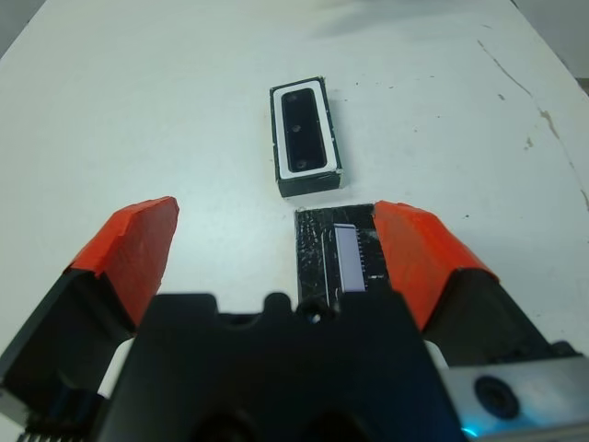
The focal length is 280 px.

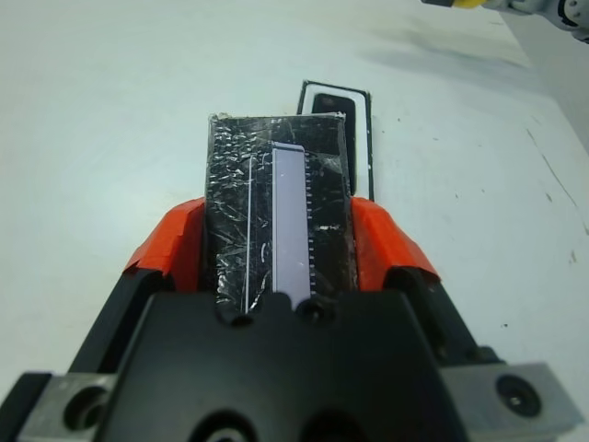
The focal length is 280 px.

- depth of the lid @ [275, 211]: 10.9 centimeters
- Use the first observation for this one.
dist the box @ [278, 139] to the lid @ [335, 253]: 10.7 centimeters
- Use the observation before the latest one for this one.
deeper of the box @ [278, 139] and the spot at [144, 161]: the spot at [144, 161]
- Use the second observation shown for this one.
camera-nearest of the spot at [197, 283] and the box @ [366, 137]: the spot at [197, 283]
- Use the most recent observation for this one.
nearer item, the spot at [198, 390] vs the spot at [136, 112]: the spot at [198, 390]
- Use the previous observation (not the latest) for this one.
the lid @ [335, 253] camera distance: 16.3 centimeters
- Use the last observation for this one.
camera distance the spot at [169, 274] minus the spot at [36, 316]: -4.0 centimeters
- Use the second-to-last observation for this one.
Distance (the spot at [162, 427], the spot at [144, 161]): 28.4 centimeters
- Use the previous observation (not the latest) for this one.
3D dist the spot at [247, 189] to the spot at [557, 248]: 20.7 centimeters
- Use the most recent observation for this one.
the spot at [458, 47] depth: 29.1 centimeters
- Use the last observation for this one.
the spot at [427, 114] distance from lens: 22.1 centimeters
